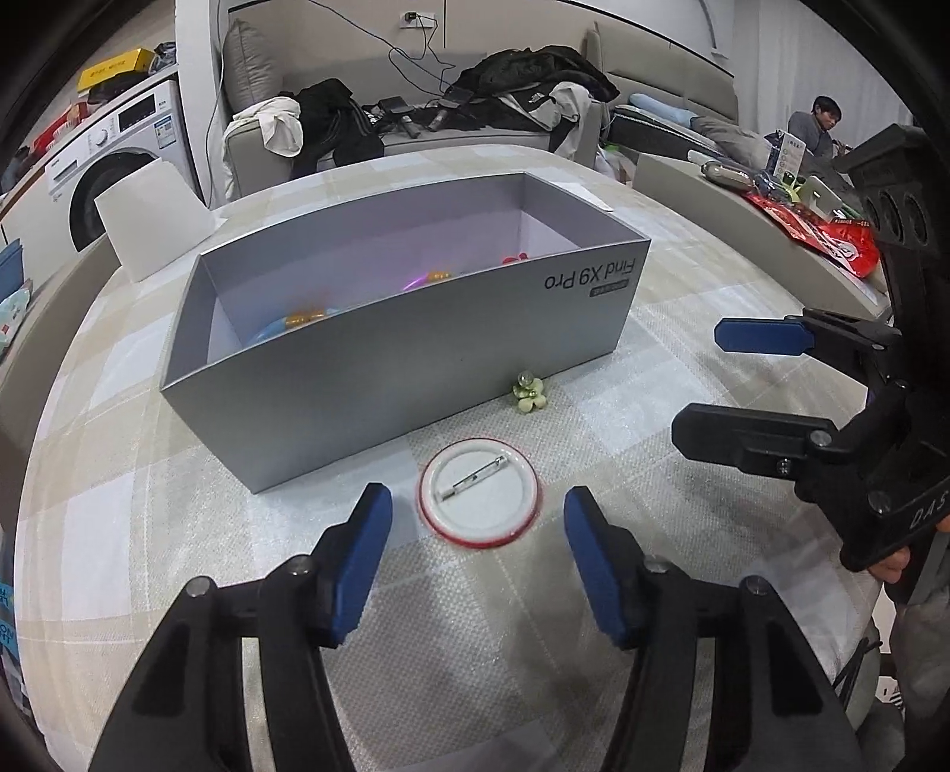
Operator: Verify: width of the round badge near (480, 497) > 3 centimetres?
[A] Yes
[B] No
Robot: [A]
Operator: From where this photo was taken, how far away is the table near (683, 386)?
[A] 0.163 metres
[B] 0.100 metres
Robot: [A]
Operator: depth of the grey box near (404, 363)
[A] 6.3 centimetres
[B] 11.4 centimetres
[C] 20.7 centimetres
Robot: [B]
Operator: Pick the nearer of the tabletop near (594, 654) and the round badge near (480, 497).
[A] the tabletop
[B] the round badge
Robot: [A]
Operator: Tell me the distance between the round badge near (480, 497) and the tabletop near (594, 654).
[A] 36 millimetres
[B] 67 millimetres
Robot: [B]
